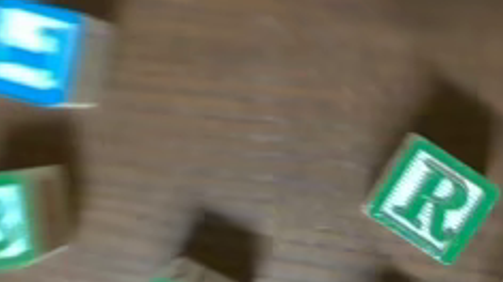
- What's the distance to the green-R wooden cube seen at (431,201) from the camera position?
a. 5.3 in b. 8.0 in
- b. 8.0 in
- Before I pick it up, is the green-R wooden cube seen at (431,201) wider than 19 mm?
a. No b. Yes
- b. Yes
